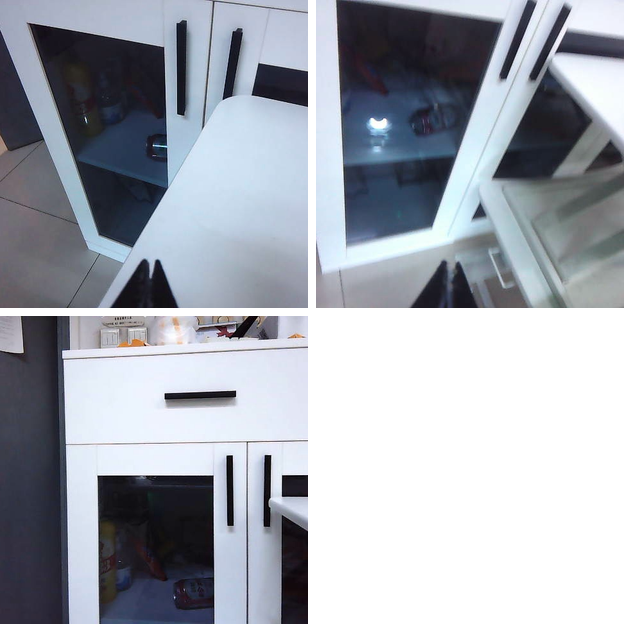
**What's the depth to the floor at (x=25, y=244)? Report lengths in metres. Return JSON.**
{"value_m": 1.127}

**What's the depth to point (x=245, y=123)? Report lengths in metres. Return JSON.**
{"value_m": 0.356}

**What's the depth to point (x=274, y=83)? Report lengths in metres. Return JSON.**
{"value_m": 0.391}

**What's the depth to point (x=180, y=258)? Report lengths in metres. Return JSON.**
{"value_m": 0.233}

